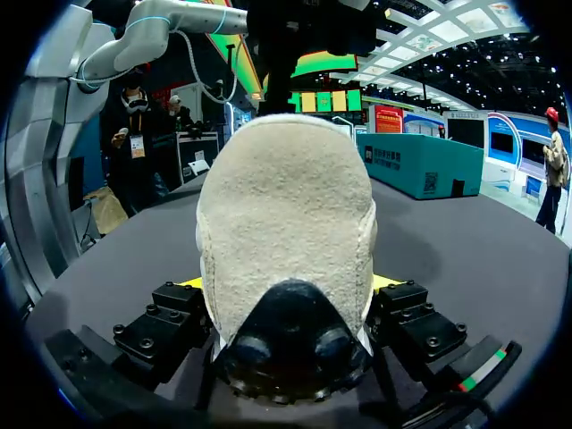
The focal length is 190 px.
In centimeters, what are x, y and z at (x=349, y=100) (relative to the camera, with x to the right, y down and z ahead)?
(219.5, -391.7, 606.2)

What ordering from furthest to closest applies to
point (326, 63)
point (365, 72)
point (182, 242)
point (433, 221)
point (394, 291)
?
point (365, 72) > point (326, 63) > point (433, 221) > point (182, 242) > point (394, 291)

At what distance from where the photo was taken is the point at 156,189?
3.801 feet

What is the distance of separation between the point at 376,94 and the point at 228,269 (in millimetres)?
8158

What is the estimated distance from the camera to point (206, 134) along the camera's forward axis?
86.71 inches

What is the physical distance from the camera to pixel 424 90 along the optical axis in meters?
4.790

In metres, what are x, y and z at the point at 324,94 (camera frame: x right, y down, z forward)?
(1.298, -4.156, 6.139)

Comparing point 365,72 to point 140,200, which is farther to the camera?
point 365,72

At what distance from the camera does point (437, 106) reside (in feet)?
17.277

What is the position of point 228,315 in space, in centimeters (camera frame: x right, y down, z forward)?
(-2.0, 3.6, 5.3)

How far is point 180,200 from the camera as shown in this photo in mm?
401

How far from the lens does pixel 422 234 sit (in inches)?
8.32

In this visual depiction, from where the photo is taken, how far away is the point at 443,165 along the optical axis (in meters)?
0.316

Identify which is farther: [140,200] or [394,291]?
[140,200]

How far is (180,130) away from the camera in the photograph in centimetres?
171.9

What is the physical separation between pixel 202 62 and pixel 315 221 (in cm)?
590.2

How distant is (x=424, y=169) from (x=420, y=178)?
0.87 inches

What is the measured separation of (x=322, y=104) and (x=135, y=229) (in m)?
7.289

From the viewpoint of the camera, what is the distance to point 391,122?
595.4 centimetres

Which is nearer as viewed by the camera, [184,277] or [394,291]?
[394,291]

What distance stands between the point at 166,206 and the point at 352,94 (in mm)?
7433

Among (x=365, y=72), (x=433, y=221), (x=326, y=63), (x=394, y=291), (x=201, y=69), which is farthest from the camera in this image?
(x=365, y=72)

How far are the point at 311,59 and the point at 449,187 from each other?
6.597 meters
